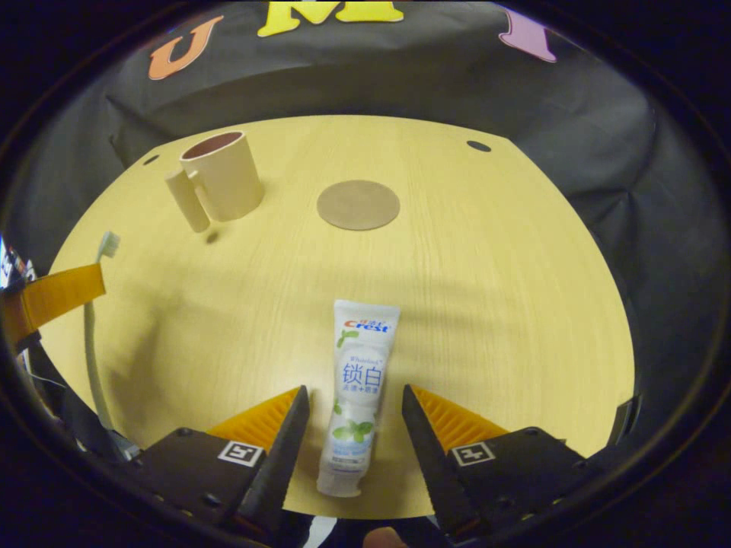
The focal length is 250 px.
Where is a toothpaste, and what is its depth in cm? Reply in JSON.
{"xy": [367, 322], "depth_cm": 16.4}
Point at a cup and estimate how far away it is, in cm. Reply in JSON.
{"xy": [215, 181], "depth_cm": 20.0}
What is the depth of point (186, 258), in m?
0.216
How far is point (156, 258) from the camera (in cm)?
21.5
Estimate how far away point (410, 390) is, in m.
0.132
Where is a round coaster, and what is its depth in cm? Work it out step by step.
Position in the image: (356, 202)
Edges: (317, 205), (399, 205)
Size in the image = 399 - 317 = 82 px
Real size: about 9.2 cm
Distance from the camera = focal length * real size / size in the image = 250 * 9.2 / 82 = 28.0 cm
